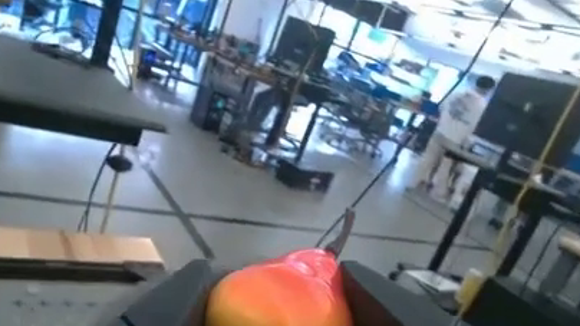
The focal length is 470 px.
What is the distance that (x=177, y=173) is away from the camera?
3.593m

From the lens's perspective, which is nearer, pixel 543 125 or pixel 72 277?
pixel 72 277

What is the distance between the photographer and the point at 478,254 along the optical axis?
3.816m

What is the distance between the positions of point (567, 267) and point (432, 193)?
2486 millimetres

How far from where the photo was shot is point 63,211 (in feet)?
7.677

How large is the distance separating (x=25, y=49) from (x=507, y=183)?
7.534 feet

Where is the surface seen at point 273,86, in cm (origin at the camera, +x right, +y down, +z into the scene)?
(-17.3, -73.5, 462.8)

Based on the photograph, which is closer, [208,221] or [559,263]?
[559,263]

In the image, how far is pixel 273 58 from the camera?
15.175ft

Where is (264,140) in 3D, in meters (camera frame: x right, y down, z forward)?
(-0.259, -0.222, 4.665)

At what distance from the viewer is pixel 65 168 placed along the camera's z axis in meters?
2.852

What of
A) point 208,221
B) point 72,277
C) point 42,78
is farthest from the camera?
point 208,221

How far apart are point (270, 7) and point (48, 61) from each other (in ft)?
13.805

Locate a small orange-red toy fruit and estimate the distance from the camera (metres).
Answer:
(279, 323), 0.084 metres

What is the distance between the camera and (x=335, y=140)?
5026 millimetres

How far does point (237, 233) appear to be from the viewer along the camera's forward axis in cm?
298.5

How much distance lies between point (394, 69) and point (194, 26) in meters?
2.142

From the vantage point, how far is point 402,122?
5000mm
